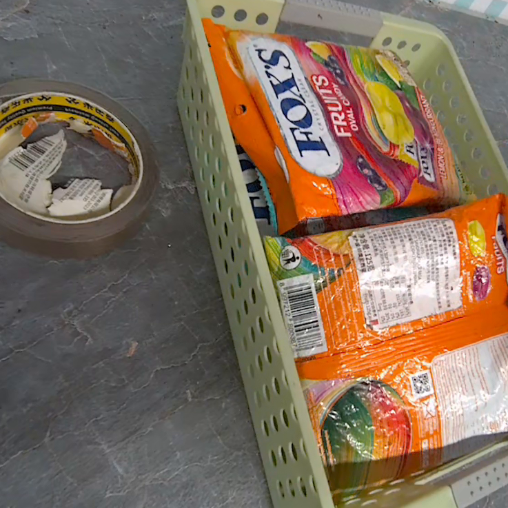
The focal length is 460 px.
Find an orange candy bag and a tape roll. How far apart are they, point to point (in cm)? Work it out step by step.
Orange candy bag: pixel (464, 380), depth ~ 25.0 cm
Tape roll: pixel (65, 236), depth ~ 24.3 cm
Gap in the image plane ~ 22.4 cm
Depth gap = 25.0 - 24.3 = 0.7 cm
Distance = sqrt(gap in the image plane**2 + depth gap**2) = sqrt(22.4**2 + 0.7**2) = 22.4 cm
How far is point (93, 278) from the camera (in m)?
0.260
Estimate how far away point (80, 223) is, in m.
0.247
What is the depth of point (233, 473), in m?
0.255
